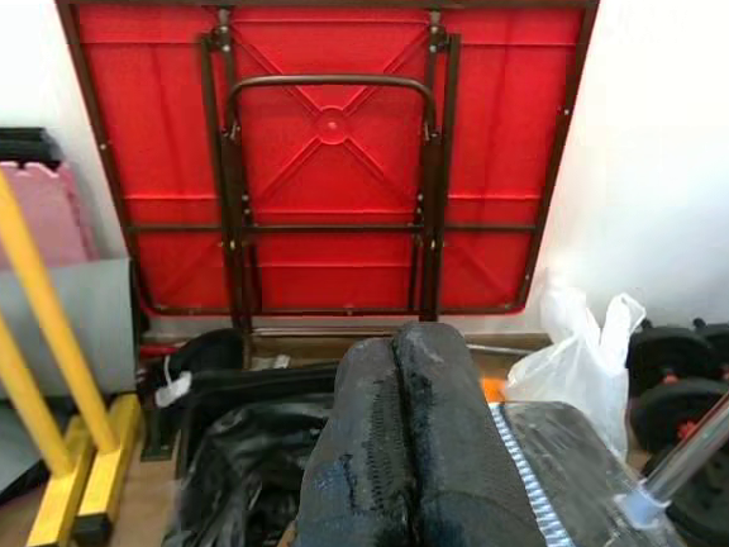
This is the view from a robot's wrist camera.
Query: how far away is the red folded table near x=327, y=141 from the camera in this shot
Result: ~94.2 cm
Query: Where along the depth axis is the crumpled white plastic bag near x=579, y=357, counting from the camera?
Result: ~105.8 cm
Query: Tell me how far into the scene the surface at x=157, y=415 sits, measured from the camera.
Result: ~111.9 cm
Query: which is nearer, the surface at x=432, y=514 or the surface at x=4, y=475
Result: the surface at x=432, y=514
